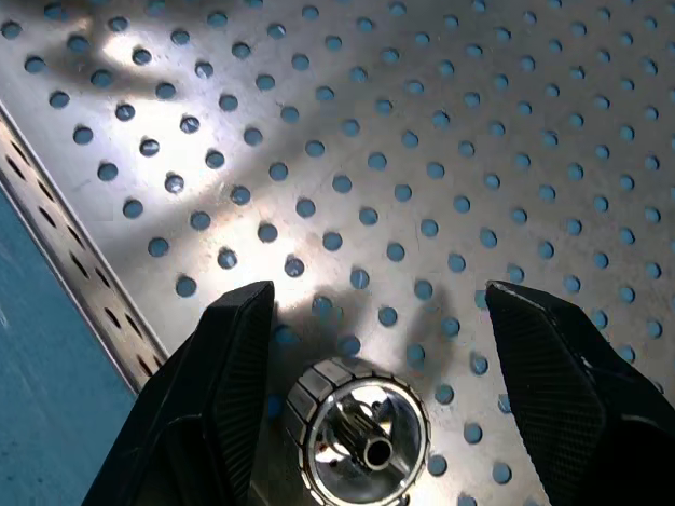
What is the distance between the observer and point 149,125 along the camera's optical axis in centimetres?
13.2

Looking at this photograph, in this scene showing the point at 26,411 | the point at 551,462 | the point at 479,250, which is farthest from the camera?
the point at 479,250

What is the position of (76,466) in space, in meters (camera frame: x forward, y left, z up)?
(0.108, 0.069, -0.056)

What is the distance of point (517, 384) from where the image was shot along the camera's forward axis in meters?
0.088

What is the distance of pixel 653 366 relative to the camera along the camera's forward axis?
150 millimetres

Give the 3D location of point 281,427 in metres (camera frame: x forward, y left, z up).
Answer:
(0.116, 0.015, -0.048)

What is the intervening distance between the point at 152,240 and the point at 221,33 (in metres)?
0.077

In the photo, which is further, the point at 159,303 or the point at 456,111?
the point at 456,111

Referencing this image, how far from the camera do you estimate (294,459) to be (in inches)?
4.53

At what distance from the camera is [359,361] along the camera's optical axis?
0.123 metres

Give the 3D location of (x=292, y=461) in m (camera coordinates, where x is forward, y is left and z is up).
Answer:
(0.115, 0.012, -0.057)

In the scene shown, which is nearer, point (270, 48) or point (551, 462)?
point (551, 462)

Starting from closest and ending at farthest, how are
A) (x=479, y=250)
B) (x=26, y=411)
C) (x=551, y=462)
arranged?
(x=551, y=462)
(x=26, y=411)
(x=479, y=250)

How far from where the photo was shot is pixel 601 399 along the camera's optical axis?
61mm

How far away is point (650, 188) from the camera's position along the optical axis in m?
0.167

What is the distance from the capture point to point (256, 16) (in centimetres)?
15.0

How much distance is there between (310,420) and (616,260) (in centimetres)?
12.8

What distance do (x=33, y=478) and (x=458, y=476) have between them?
0.382ft

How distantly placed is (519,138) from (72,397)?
0.555ft

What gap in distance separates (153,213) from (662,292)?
0.179m

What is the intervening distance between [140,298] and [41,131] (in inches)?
2.38

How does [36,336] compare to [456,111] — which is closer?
[36,336]

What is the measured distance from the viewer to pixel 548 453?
7.4 cm
